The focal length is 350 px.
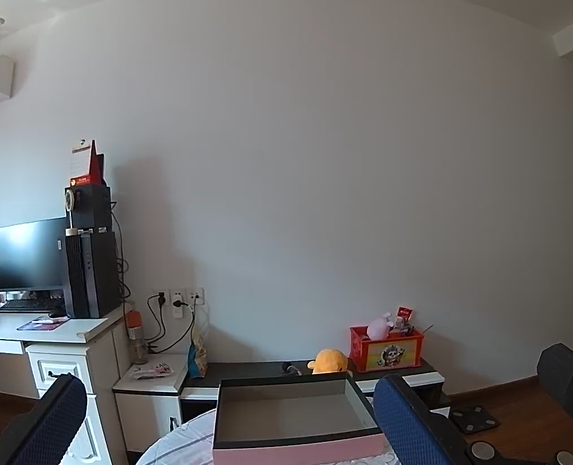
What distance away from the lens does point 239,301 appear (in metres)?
1.664

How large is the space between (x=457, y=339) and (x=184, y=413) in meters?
1.532

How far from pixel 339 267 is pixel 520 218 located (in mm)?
1261

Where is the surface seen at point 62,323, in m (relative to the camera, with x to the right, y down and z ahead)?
(-0.926, 0.364, 1.188)

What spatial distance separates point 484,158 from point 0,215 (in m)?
2.883

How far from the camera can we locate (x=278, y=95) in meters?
1.697

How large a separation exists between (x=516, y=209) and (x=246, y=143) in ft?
5.453

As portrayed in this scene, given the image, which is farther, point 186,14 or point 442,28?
point 442,28

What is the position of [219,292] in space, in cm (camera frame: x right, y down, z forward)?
(-32.4, 29.0, 165.6)

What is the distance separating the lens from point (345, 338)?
5.616 feet

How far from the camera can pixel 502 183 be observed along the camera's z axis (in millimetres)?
1812

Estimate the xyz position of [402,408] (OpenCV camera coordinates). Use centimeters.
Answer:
(3.7, 5.1, 9.0)

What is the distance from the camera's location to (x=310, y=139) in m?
1.708

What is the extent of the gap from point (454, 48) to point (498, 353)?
1892mm

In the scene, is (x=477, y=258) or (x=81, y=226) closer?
(x=81, y=226)

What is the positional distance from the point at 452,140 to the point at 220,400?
1.814 metres

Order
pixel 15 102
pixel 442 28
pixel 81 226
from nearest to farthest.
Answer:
pixel 81 226
pixel 15 102
pixel 442 28

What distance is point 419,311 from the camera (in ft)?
5.745

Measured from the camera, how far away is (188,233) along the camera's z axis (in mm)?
1644

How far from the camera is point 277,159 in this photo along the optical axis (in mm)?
1692

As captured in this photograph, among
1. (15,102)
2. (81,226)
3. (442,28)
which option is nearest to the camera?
(81,226)

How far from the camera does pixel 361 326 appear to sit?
1.720m

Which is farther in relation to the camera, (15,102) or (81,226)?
(15,102)
